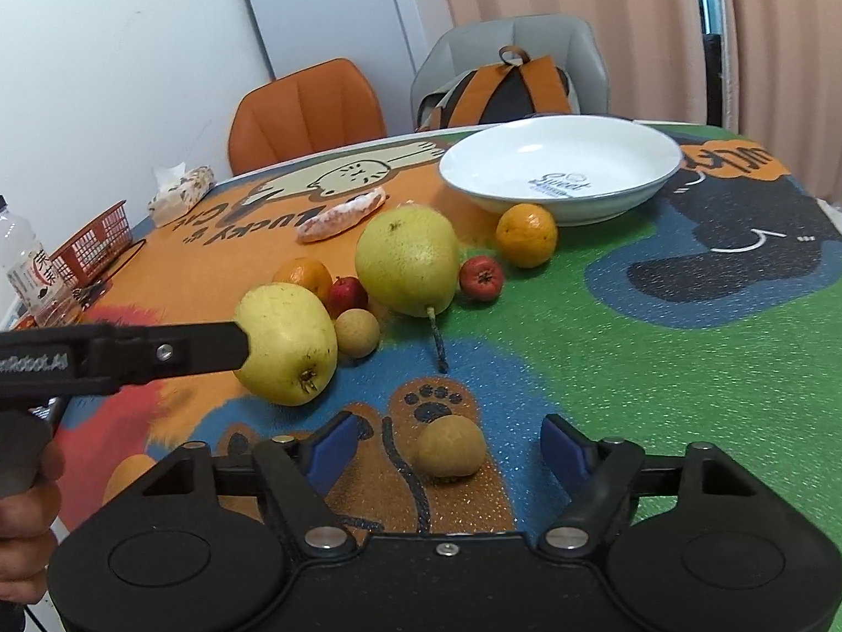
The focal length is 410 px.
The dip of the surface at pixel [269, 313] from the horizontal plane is 21 degrees.
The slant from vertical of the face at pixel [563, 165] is 81 degrees.
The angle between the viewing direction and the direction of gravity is 52 degrees.
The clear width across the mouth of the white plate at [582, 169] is 19.2 cm.
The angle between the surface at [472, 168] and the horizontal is 37 degrees.
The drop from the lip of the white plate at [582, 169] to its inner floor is 3.3 cm.
